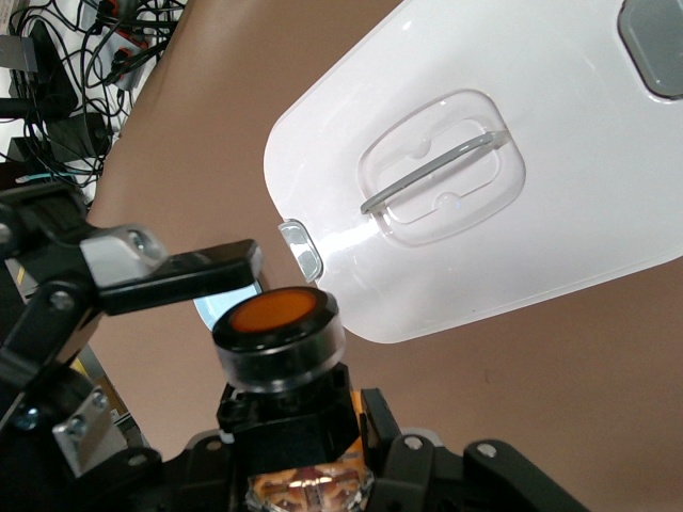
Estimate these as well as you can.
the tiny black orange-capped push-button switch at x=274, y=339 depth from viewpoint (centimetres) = 10.5
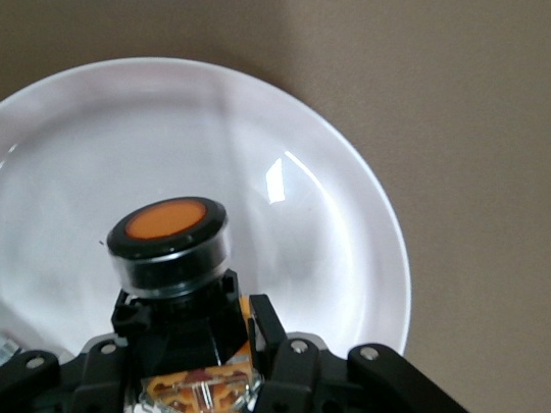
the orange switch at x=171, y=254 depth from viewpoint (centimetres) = 10.5
